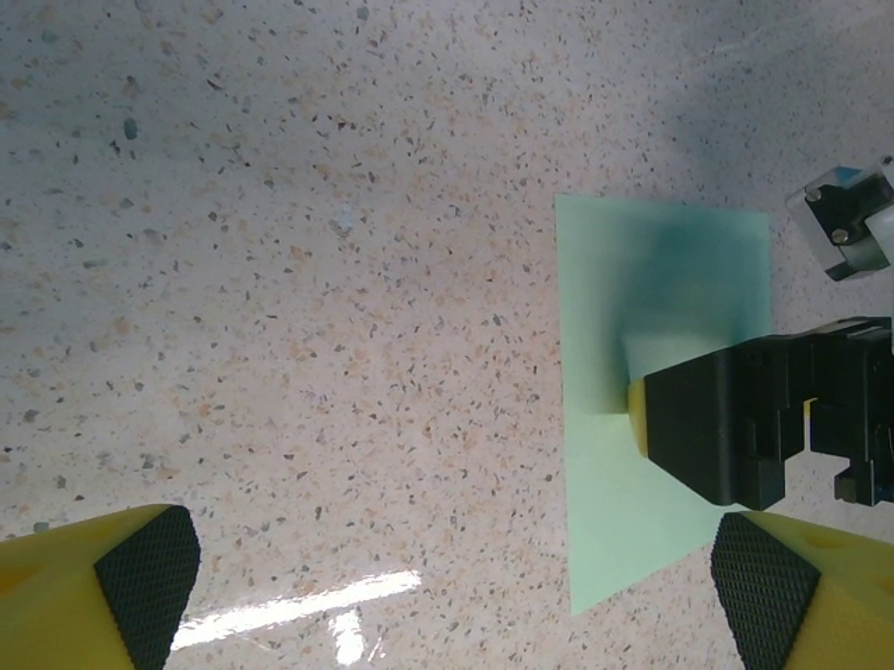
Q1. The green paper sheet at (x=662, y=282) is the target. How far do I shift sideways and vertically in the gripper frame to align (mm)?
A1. right 106 millimetres, down 30 millimetres

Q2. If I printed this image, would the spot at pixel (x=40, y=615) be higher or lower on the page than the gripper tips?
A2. lower

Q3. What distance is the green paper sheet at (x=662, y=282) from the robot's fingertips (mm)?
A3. 225 millimetres

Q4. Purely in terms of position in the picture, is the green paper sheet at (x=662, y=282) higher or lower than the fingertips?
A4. higher

